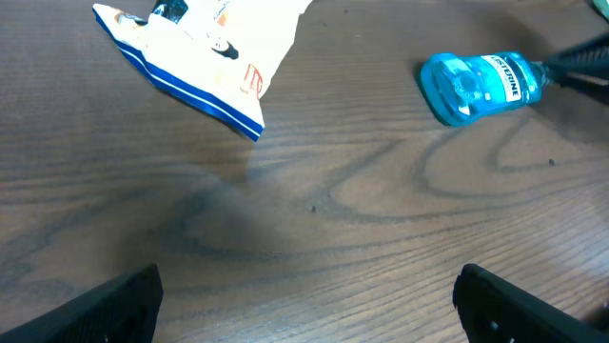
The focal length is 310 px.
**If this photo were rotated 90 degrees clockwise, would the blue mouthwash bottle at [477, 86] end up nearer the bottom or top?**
Bottom.

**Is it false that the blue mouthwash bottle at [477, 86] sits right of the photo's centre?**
No.

